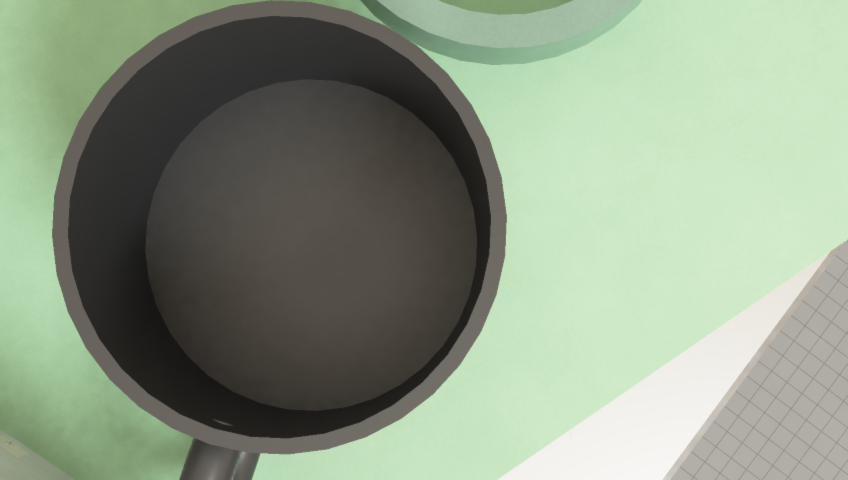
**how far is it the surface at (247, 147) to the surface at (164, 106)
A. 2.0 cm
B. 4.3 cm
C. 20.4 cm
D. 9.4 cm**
B. 4.3 cm

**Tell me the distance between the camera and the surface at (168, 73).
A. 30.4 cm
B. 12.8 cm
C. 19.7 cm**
A. 30.4 cm

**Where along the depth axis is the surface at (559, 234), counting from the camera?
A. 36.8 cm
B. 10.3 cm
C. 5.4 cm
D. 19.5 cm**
A. 36.8 cm

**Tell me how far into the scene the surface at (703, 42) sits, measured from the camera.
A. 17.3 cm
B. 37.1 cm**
B. 37.1 cm

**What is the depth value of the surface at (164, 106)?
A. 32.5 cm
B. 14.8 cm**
A. 32.5 cm

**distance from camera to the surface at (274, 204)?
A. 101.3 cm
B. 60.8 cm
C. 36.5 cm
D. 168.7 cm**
C. 36.5 cm

